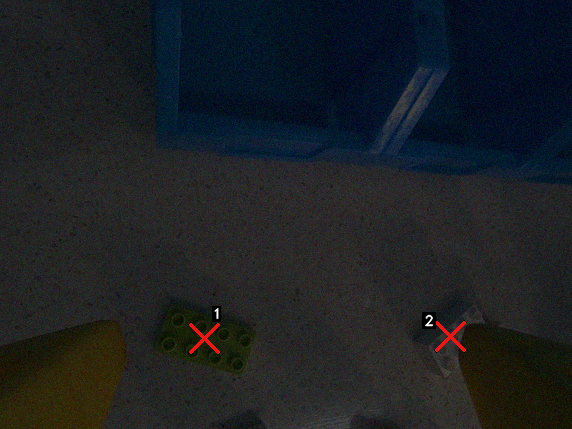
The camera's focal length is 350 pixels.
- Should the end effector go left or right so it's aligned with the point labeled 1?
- Looks like left.
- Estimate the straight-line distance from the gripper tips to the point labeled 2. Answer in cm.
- 24.7cm in a straight line.
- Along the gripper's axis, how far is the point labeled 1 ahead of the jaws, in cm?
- 10.2cm forward.
